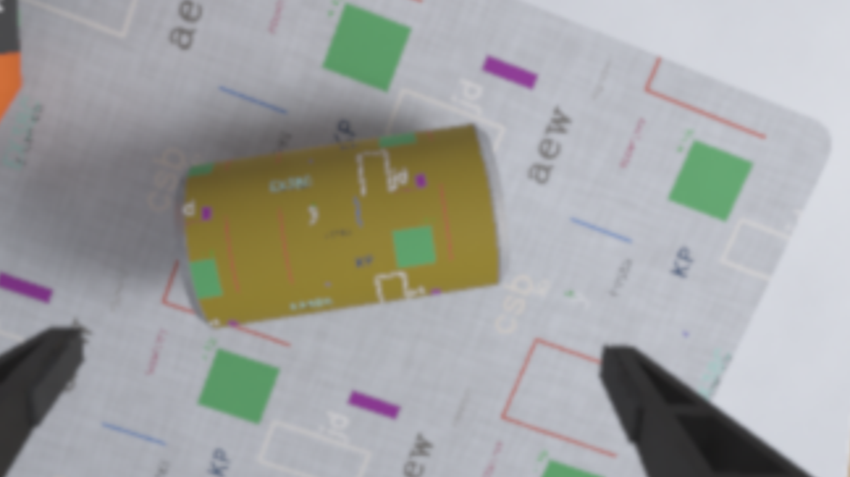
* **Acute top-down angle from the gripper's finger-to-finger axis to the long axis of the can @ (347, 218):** 11 degrees
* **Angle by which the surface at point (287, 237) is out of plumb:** 77 degrees
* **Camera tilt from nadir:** 17 degrees
